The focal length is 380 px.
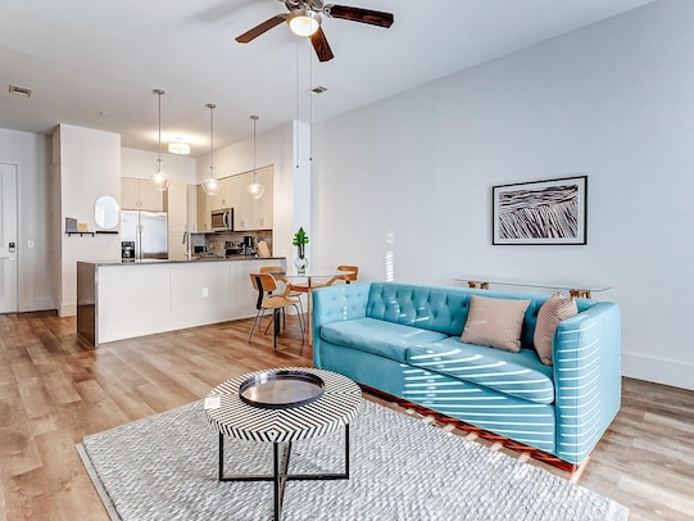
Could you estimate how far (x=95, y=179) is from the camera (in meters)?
6.14

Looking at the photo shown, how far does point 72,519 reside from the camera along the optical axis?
1581 millimetres

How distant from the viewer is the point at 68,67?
13.3ft

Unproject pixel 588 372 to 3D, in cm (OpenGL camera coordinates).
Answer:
(123, -58, -200)

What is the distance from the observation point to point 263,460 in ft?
6.65

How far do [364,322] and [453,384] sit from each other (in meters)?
1.10

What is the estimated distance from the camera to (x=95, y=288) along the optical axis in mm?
4219

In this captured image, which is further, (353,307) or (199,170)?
(199,170)

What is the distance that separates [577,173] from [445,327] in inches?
76.3

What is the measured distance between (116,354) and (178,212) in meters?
4.82

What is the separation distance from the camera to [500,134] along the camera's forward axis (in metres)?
4.07

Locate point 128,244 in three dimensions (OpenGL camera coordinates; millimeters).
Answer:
(-4231, 311, -7293)

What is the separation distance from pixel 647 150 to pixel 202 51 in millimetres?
4145

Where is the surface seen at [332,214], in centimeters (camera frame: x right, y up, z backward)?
(-22, 70, -590)

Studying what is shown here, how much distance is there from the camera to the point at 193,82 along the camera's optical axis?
4526 mm

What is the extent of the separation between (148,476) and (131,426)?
62 cm

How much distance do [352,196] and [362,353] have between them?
10.3 feet

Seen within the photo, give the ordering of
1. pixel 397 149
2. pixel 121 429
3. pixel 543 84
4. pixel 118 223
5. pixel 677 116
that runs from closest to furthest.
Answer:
pixel 121 429, pixel 677 116, pixel 543 84, pixel 397 149, pixel 118 223

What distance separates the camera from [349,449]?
2007mm

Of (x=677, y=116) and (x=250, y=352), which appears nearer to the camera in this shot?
(x=677, y=116)

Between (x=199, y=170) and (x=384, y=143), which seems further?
(x=199, y=170)

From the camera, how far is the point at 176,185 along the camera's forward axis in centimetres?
806

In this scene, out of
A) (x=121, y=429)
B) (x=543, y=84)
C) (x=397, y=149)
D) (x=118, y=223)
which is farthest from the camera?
(x=118, y=223)
